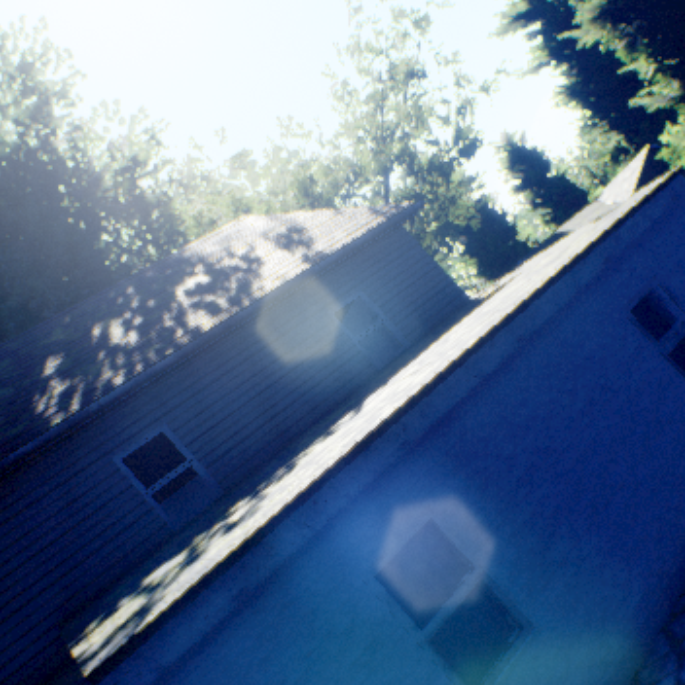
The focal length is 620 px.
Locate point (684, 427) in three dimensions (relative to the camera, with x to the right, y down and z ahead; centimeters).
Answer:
(416, 106, 739)

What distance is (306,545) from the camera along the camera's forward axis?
5286 mm

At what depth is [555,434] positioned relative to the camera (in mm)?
6725

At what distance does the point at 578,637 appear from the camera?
5.64 meters

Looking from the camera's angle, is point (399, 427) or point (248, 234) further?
point (248, 234)

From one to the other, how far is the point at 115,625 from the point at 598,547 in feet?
15.7

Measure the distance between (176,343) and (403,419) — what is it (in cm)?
632

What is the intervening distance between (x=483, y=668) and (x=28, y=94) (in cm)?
2876

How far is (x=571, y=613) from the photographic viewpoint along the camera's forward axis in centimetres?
574

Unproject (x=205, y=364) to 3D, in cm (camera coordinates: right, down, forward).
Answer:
(-246, 47, 1134)

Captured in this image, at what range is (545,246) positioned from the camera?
42.7 m

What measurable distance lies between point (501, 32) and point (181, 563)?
5713cm

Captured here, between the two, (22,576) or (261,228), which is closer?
(22,576)

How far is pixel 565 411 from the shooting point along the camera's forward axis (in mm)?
6925

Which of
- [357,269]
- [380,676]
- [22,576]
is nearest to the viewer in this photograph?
[380,676]

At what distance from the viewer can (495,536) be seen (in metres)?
5.90

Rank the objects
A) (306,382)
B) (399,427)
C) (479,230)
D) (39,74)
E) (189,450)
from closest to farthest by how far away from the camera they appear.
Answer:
1. (399,427)
2. (189,450)
3. (306,382)
4. (39,74)
5. (479,230)

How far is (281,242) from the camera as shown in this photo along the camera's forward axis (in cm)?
1546

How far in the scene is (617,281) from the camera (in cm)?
825

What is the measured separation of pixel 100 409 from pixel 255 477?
9.45 ft

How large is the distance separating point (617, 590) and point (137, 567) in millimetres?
6378

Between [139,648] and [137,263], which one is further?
[137,263]

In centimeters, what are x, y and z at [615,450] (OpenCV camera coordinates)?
(311, 125, 689)
